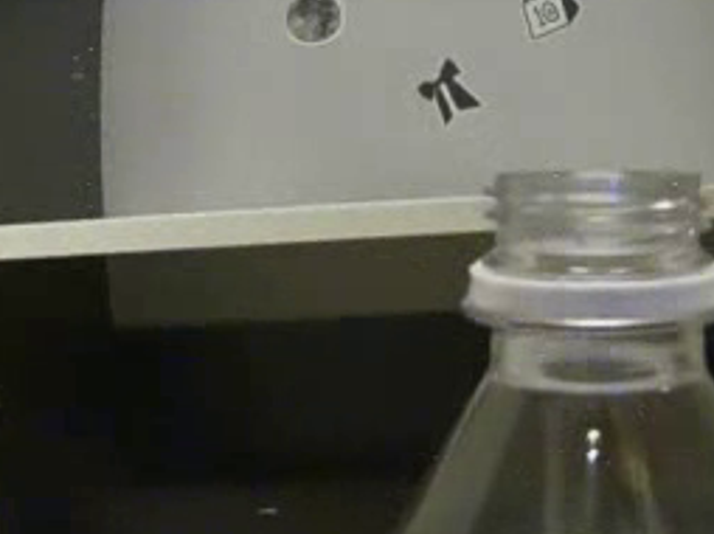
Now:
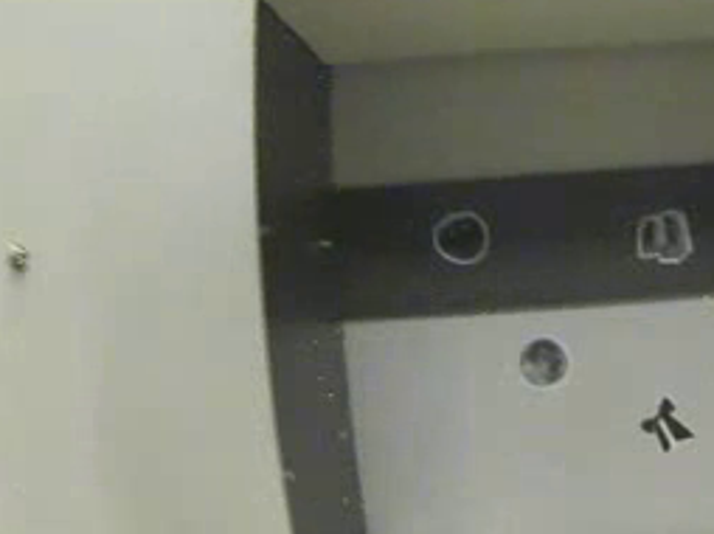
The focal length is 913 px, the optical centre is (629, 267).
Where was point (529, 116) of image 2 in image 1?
out of view
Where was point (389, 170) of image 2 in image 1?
out of view
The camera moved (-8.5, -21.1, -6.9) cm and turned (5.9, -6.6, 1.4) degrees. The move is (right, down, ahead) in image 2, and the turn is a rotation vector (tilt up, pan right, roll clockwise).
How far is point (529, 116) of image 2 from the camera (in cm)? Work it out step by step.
In image 1: out of view, so can't triangulate
Estimated depth ≈ 69.2 cm
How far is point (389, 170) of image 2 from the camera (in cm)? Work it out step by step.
In image 1: out of view, so can't triangulate
Estimated depth ≈ 67.8 cm
